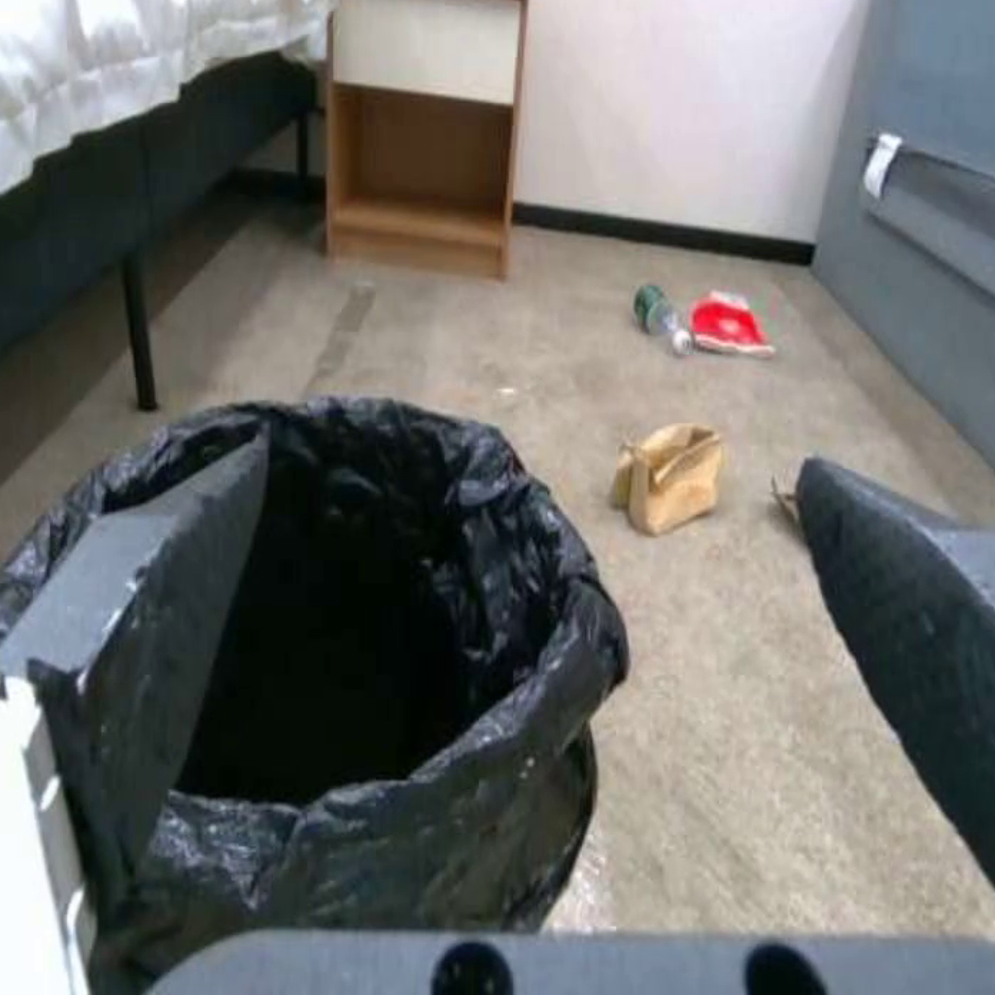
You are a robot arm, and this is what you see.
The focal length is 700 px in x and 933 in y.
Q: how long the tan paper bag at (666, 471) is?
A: 168 millimeters
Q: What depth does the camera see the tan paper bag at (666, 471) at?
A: 904 millimeters
